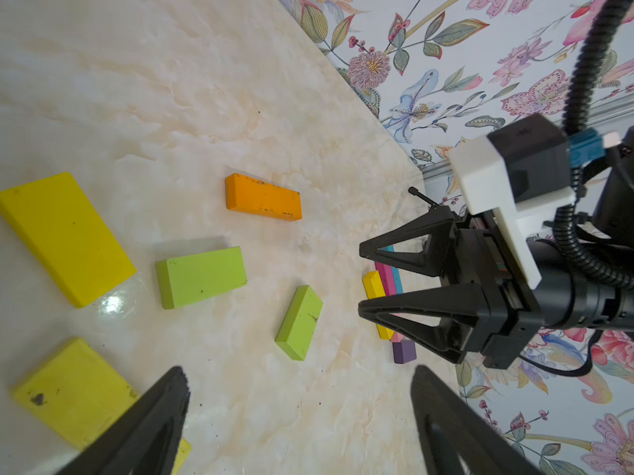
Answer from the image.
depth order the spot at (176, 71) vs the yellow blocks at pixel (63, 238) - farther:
The spot at (176, 71)
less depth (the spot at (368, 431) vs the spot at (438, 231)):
The spot at (438, 231)
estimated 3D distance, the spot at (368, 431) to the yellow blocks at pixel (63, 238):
36cm
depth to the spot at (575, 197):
14cm
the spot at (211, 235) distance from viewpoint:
21cm
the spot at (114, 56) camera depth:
17cm
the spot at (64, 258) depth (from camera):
12cm
